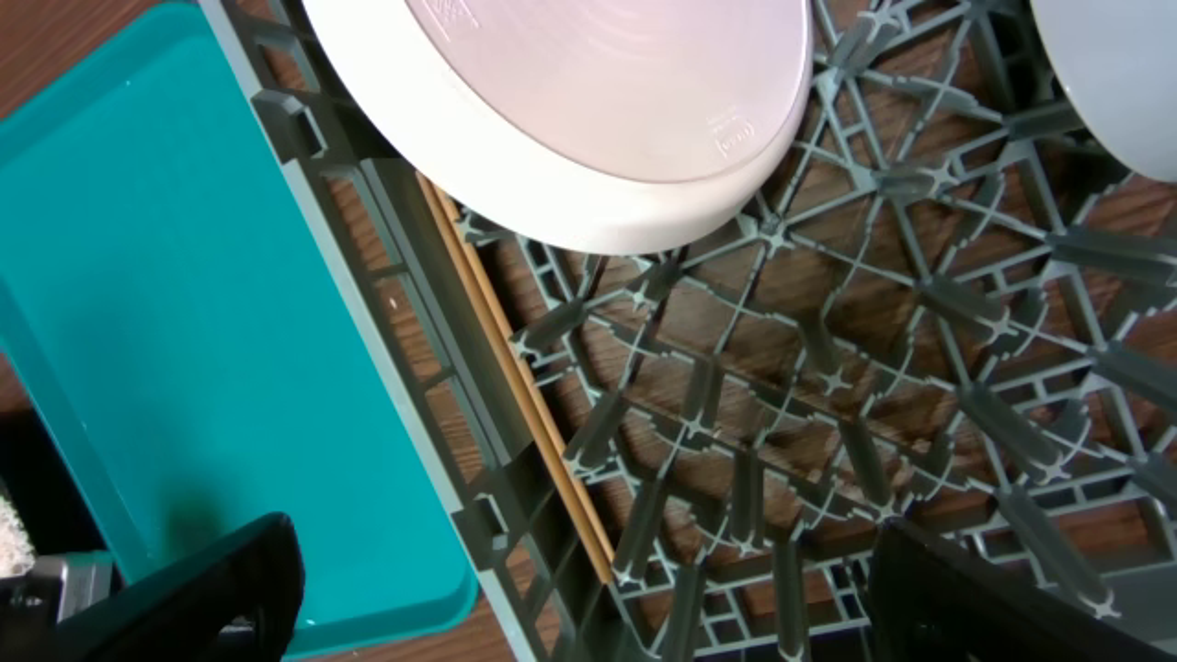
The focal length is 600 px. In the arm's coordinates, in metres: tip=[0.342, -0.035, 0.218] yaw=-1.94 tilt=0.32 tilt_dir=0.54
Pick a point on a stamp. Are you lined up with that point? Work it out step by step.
Stamp: at (731, 127)
Where the gripper would land: (694, 300)
Gap right in the picture ≈ 0.015 m
Gap up in the picture ≈ 0.074 m
Picture right, in the arm's axes = (cos(yaw), sin(yaw)) = (cos(-1.94), sin(-1.94)) = (-0.361, -0.933)
Picture up, in the arm's axes = (-sin(yaw), cos(yaw)) = (0.933, -0.361)
Move = gap right × picture right + gap up × picture up = 0.015 × (-0.361, -0.933) + 0.074 × (0.933, -0.361) = (0.064, -0.041) m
Target = tip + move = (0.342, -0.035) + (0.064, -0.041) = (0.406, -0.076) m
Length of the move = √(0.064² + (-0.041)²) = 0.076 m
Lined up (within 0.02 m)? 0.076 ≥ 0.02, so no
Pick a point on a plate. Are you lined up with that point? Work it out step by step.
Plate: at (550, 111)
Where the gripper would land: (694, 300)
Gap right in the picture ≈ -0.031 m
Gap up in the picture ≈ 0.075 m
Picture right, in the arm's axes = (cos(yaw), sin(yaw)) = (cos(-1.94), sin(-1.94)) = (-0.361, -0.933)
Picture up, in the arm's axes = (-sin(yaw), cos(yaw)) = (0.933, -0.361)
Move = gap right × picture right + gap up × picture up = -0.031 × (-0.361, -0.933) + 0.075 × (0.933, -0.361) = (0.081, 0.002) m
Target = tip + move = (0.342, -0.035) + (0.081, 0.002) = (0.423, -0.033) m
Length of the move = √(0.081² + 0.002²) = 0.081 m
Lined up (within 0.02 m)? 0.081 ≥ 0.02, so no
